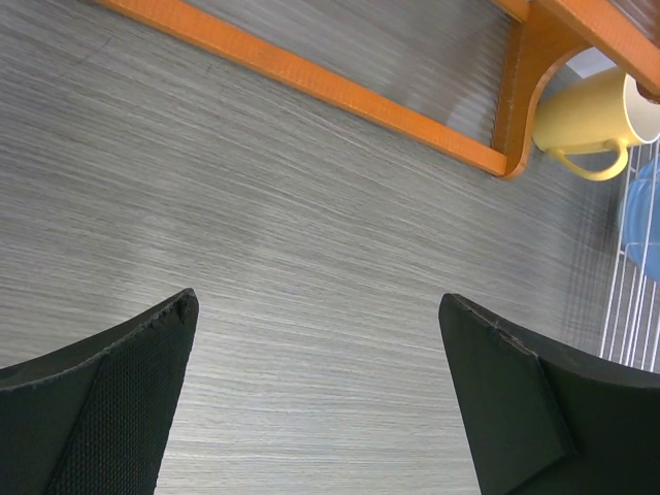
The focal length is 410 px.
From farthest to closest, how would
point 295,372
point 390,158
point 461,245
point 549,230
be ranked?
point 549,230 → point 461,245 → point 390,158 → point 295,372

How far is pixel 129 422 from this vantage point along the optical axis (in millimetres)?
97

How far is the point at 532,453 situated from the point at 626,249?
53.3 centimetres

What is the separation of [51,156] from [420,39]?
0.318 meters

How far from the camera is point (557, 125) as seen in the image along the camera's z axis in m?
0.421

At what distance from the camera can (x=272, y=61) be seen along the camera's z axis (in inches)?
11.28

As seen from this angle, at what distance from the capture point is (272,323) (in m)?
0.310

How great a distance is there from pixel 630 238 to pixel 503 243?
203 mm

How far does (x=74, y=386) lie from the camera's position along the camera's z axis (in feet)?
0.247

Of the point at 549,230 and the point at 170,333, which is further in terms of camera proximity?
the point at 549,230

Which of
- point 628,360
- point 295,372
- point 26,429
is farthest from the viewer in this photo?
point 628,360

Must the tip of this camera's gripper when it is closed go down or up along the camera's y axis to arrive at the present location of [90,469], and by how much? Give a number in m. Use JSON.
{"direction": "down", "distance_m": 0.026}

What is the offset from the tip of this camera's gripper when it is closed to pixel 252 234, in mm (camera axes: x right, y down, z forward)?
(-55, -29, 153)

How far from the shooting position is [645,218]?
498 mm

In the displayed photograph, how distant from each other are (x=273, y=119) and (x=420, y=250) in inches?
6.95

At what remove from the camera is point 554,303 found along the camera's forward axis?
480mm

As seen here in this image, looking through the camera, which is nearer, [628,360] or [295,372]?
[295,372]

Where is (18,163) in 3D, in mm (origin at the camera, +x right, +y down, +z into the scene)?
(-183, -50, 234)

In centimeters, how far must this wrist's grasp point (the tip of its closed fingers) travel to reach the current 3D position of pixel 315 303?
18.0

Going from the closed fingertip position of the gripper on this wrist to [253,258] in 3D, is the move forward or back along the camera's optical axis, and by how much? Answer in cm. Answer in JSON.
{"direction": "forward", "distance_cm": 15.3}

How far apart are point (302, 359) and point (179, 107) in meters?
0.207

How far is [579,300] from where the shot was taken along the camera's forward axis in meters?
0.504

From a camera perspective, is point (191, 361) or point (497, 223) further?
point (497, 223)

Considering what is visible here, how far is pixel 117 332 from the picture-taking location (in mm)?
102

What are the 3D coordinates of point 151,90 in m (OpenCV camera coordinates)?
(-0.120, -0.106, 0.268)

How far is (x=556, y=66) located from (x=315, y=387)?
0.368m

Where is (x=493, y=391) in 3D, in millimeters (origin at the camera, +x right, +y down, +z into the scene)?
(43, 37, 106)
